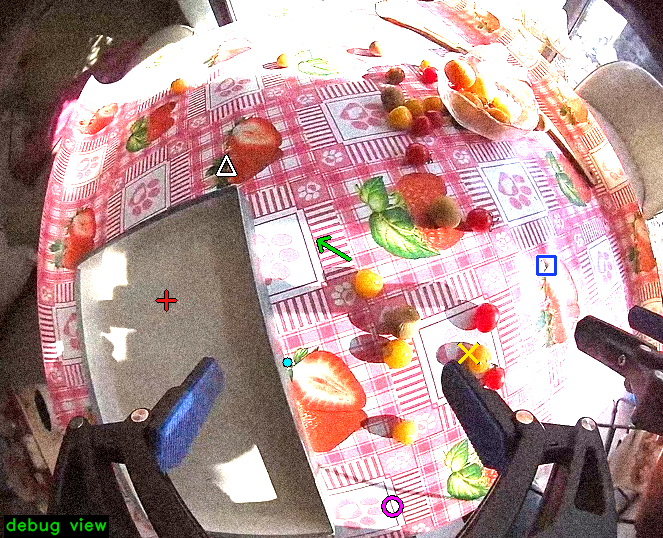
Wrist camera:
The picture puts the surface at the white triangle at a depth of 9 in.
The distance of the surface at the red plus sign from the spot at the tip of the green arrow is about 6 in.
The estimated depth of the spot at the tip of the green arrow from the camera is 9 in.
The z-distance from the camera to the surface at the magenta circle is 6 in.
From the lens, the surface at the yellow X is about 7 in away.
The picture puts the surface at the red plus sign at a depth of 8 in.
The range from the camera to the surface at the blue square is 8 in.
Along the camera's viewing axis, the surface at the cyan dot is 8 in out.
